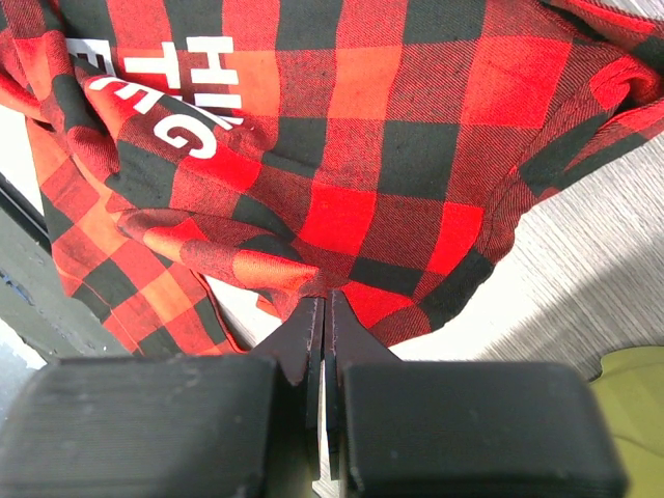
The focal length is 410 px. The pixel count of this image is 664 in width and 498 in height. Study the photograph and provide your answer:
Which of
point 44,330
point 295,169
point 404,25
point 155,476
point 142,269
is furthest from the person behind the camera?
point 44,330

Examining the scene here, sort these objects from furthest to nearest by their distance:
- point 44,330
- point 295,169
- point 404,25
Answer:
point 44,330, point 295,169, point 404,25

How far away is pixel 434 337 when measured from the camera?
302mm

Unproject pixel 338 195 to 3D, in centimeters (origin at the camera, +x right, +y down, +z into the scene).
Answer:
(0.3, -3.3, 25.0)

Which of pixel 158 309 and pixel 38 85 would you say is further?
pixel 158 309

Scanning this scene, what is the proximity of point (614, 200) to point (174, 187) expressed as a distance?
26.1 cm

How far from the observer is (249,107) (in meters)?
0.26

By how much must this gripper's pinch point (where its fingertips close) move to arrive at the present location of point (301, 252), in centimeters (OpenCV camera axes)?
(-1.7, -1.5, 10.5)

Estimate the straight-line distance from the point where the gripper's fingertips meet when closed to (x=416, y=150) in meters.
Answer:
0.12

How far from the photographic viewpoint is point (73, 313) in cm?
37.9

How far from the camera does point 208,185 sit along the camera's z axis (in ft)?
0.75

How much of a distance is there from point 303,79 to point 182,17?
8.7cm

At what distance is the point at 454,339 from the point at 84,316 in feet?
1.09

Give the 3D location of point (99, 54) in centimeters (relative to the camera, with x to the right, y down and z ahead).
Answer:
(-15.6, -12.9, 26.8)

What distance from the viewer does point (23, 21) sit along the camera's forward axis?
0.816ft

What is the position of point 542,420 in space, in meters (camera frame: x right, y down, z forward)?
(0.017, 0.014, 0.032)

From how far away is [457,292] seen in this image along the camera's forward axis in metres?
0.25

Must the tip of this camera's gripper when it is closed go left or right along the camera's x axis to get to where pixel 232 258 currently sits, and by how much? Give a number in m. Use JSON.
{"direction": "left", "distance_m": 0.041}

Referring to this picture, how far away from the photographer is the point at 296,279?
0.511 feet

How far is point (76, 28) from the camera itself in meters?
0.26

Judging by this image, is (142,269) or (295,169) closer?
(295,169)

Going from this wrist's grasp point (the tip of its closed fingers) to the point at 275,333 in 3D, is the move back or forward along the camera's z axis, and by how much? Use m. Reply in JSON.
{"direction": "back", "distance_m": 0.050}

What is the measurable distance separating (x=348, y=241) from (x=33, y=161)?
10.42 inches

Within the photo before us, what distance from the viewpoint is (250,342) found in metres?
0.34

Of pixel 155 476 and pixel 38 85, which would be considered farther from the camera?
pixel 38 85

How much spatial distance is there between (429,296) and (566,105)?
12.9 cm

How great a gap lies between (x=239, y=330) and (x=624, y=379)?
0.899 ft
